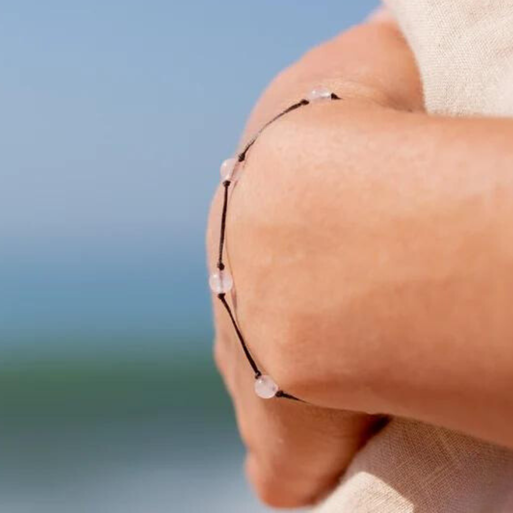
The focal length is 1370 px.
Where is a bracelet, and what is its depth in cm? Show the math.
Position in the image: (222, 274)
Opposite edges: (257, 395), (273, 118)
Size in the image = √((273 - 257)² + (395 - 118)²) = 277 px
Actual size ≈ 5.3 cm
Distance from the camera = focal length × actual size / size in the image = 1370 × 5.3 / 277 = 26.2 cm
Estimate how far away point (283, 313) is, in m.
0.240
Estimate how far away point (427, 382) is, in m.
0.220
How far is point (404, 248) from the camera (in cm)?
21.7
